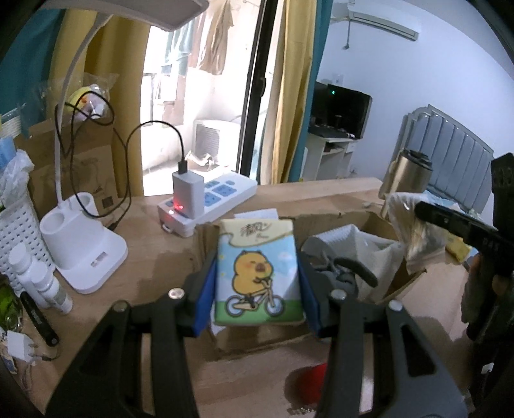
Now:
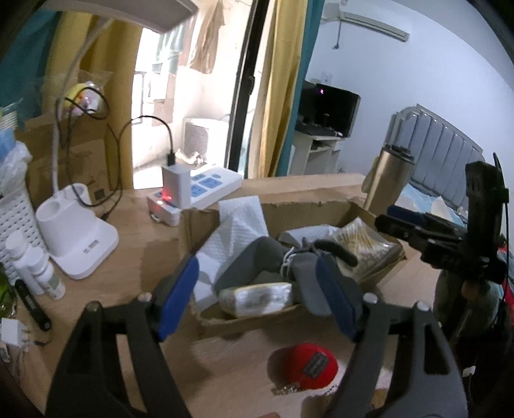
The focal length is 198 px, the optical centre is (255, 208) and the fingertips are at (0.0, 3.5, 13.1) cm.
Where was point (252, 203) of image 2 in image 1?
[270, 216]
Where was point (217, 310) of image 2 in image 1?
[234, 330]
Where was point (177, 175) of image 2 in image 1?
[189, 185]
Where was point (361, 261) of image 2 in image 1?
[381, 279]
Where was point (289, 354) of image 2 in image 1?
[308, 373]
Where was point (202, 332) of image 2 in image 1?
[218, 354]
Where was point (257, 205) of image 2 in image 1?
[275, 218]
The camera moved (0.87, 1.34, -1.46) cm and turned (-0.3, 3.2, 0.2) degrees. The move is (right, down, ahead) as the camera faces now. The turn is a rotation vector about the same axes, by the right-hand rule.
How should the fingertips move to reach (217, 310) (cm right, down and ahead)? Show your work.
In image 1: (234, 330)
Lens distortion: too large to triangulate
Estimated depth ≈ 17.8 cm
Right of the camera ≈ -3.9 cm
Down from the camera ≈ 10.4 cm
Offset = (right, down, depth) − fingertips = (-3.9, 10.4, 17.8) − (0.0, 3.5, 13.1) = (-3.9, 6.9, 4.7) cm
If I closed now, would that point be between the fingertips? no
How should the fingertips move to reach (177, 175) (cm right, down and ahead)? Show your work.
In image 1: (189, 185)
Lens distortion: small
Corrected for the turn = (189, 185) rotated by (0.3, -3.2, -0.2) degrees = (176, 184)
Disparity in y = 184 − 175 = 9 px, too small to triangulate
Estimated depth ≈ 24.8 cm
Right of the camera ≈ -10.5 cm
Down from the camera ≈ -4.4 cm
Offset = (right, down, depth) − fingertips = (-10.5, -4.4, 24.8) − (0.0, 3.5, 13.1) = (-10.5, -7.9, 11.7) cm
If I closed now, would that point be between the fingertips? no
